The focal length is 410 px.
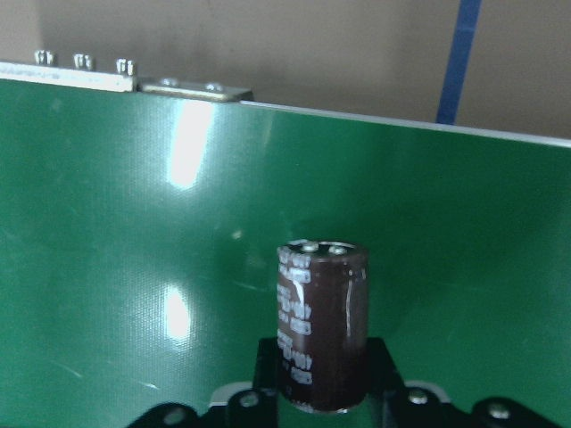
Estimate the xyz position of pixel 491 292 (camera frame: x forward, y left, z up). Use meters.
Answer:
(0.167, -0.082, -0.032)

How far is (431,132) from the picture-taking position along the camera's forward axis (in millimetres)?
149

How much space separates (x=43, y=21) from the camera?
0.658 feet

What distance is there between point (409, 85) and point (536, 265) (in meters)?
0.104

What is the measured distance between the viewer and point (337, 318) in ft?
0.429

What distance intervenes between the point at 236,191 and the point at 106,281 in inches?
2.55

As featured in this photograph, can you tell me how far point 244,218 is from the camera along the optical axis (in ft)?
0.522

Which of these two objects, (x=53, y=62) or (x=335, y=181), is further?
(x=53, y=62)

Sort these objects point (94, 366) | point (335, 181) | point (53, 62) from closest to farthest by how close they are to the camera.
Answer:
point (335, 181)
point (94, 366)
point (53, 62)

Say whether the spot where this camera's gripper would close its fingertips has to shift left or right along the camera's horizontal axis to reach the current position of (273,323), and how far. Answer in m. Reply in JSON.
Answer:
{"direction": "left", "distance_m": 0.018}

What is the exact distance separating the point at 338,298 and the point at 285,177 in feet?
0.164

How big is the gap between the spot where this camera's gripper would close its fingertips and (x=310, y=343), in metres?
0.033

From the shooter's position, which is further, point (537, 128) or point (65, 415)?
point (537, 128)

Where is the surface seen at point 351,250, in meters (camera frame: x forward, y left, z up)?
(0.136, -0.020, -0.012)

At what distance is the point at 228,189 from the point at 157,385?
0.095 m

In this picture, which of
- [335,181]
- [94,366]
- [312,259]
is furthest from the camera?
[94,366]

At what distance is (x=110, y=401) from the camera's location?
0.182 meters

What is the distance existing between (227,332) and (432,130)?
11.4 centimetres

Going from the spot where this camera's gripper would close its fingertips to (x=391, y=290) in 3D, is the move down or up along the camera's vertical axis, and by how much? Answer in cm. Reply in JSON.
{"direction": "up", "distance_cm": 2.7}

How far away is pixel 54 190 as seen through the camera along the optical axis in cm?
15.4

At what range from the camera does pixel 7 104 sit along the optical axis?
0.145 meters

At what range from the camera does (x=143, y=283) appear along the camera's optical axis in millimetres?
166

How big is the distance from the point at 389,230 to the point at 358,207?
0.051 feet

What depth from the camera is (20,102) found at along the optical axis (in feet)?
0.473

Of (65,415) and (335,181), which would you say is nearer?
(335,181)

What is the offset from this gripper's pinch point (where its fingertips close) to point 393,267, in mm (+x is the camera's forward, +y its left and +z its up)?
(4, -30, 37)

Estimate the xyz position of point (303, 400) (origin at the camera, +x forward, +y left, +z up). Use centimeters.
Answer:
(13.4, -0.5, -6.1)
